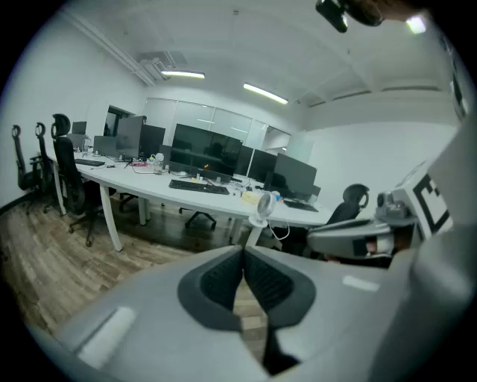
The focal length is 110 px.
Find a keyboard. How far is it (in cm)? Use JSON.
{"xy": [199, 187], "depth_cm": 78.4}
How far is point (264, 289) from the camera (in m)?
0.07
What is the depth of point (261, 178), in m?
1.41
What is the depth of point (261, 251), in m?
0.09
